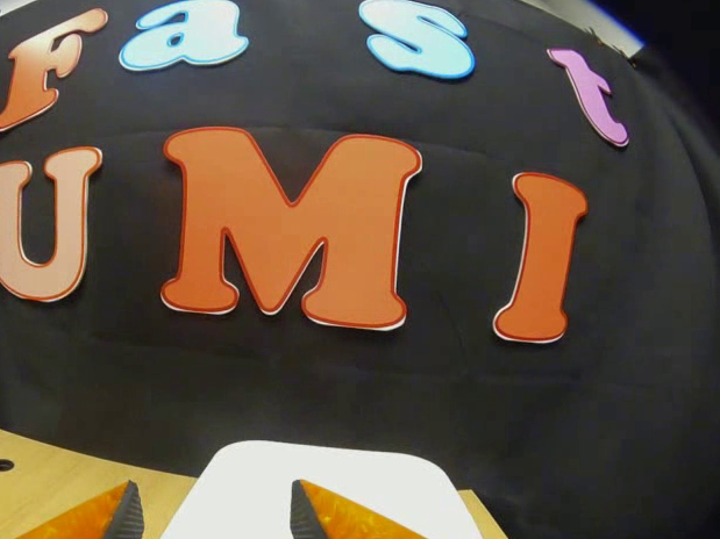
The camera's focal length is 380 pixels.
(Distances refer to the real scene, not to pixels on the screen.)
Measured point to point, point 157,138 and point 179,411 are 49.4cm apart.
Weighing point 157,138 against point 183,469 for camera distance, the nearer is point 157,138.
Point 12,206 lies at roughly 42.5cm from the camera.
